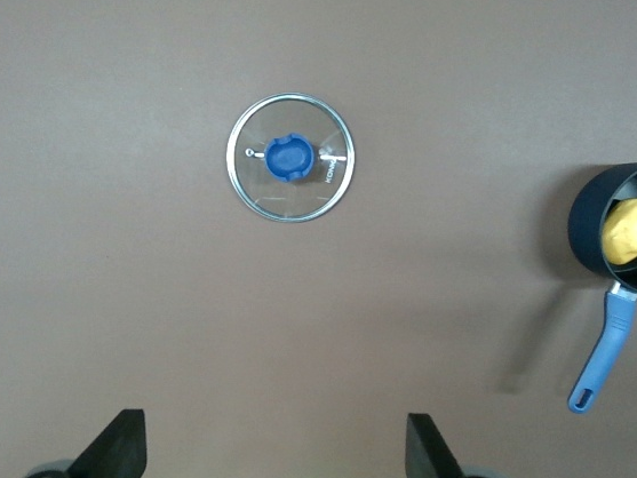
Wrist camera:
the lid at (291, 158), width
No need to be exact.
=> Looks like 17 centimetres.
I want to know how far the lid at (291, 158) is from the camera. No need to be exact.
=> 56 centimetres or so.
